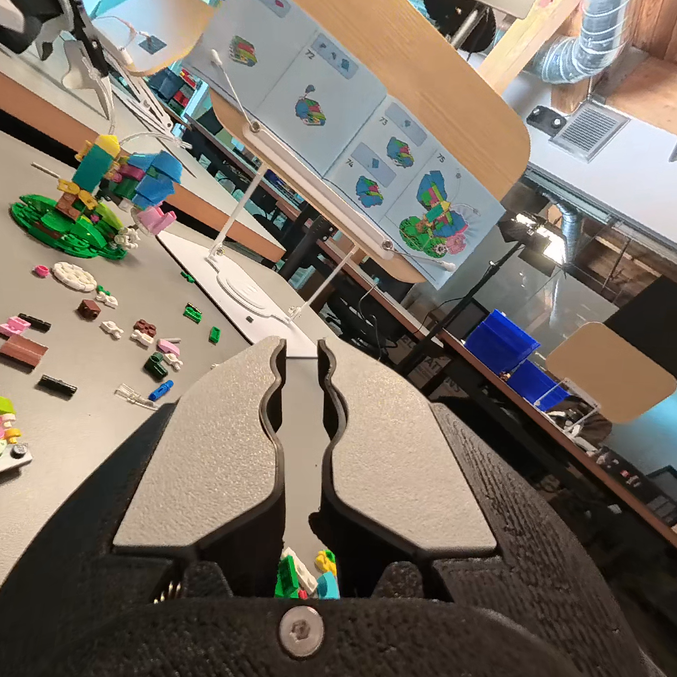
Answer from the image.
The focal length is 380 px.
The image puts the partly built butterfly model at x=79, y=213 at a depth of 294 millimetres.
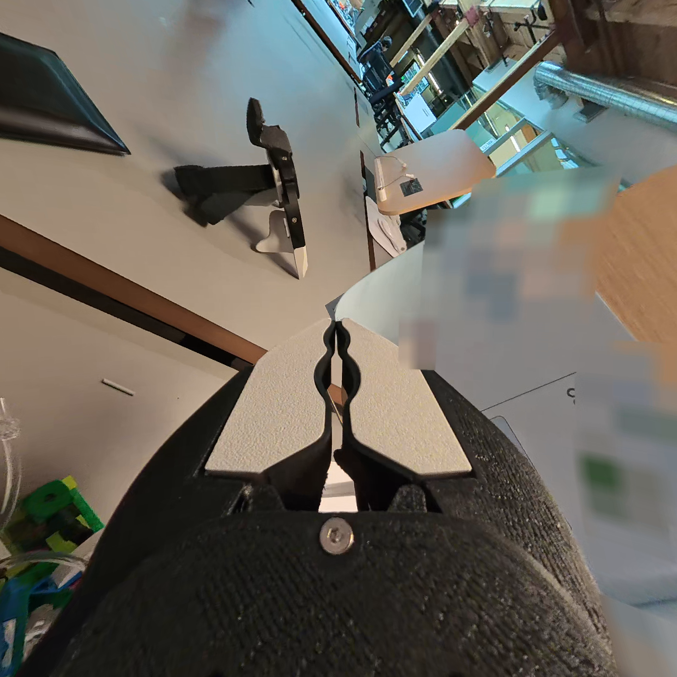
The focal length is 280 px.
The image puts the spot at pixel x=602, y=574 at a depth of 124 millimetres.
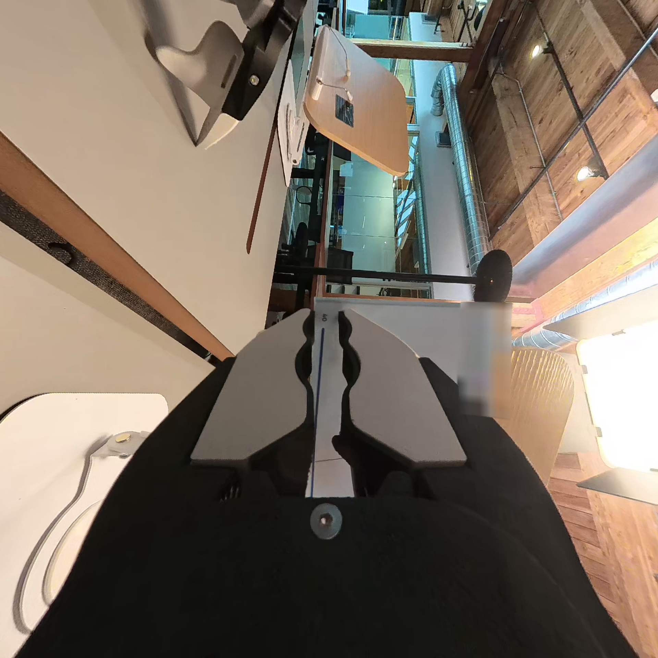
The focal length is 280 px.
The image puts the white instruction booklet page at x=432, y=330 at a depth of 163 millimetres.
